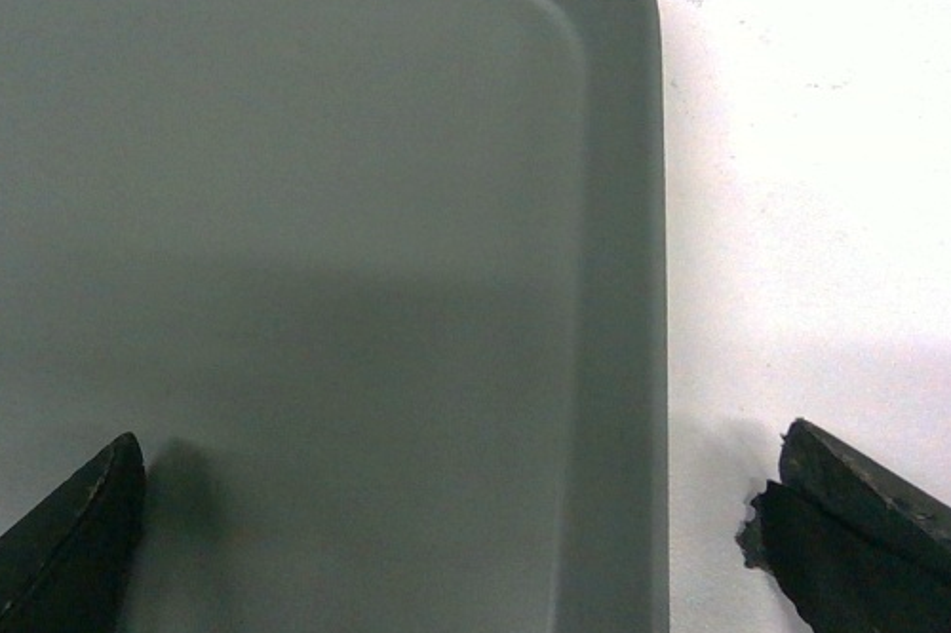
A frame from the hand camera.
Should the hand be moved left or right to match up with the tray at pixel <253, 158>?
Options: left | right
left
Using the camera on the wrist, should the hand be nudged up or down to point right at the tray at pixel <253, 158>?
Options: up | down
up
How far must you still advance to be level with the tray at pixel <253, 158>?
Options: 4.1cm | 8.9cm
4.1cm
